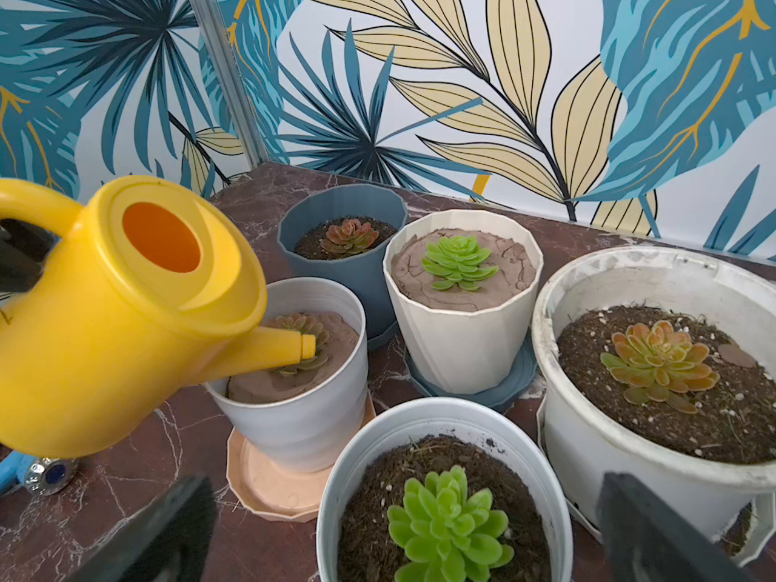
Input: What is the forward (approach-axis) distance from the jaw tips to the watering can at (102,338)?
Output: 3.3 inches.
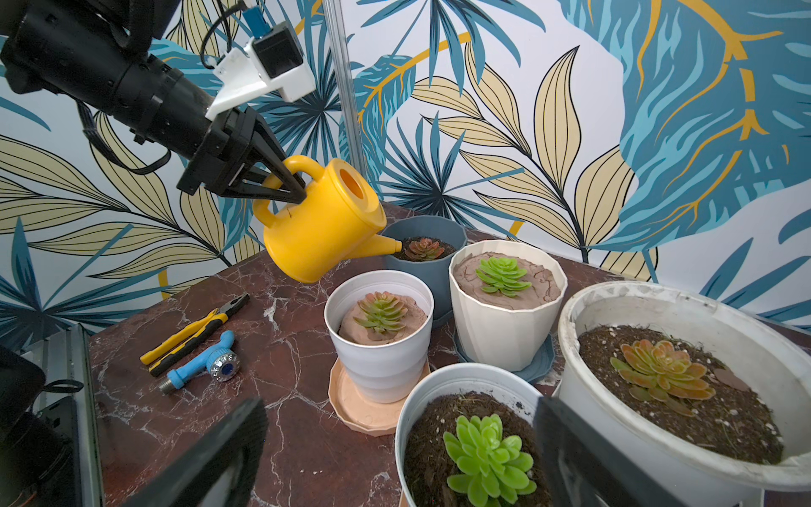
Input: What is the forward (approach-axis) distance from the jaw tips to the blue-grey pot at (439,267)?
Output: 10.9 inches.
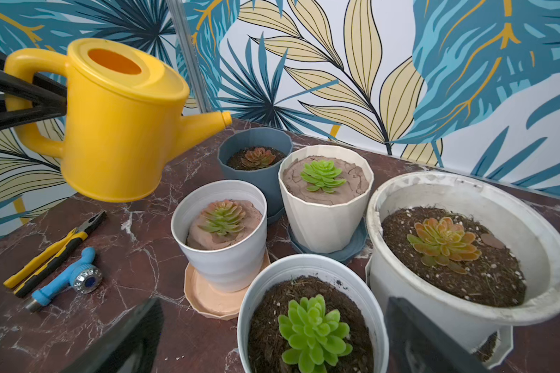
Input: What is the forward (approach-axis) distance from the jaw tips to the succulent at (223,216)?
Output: 8.0 inches.
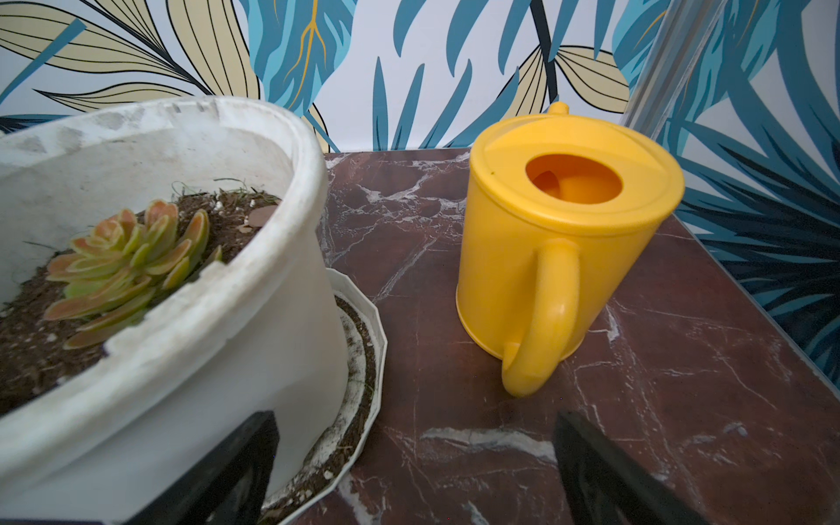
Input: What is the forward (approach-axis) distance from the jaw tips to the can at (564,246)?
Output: 1.9 inches.
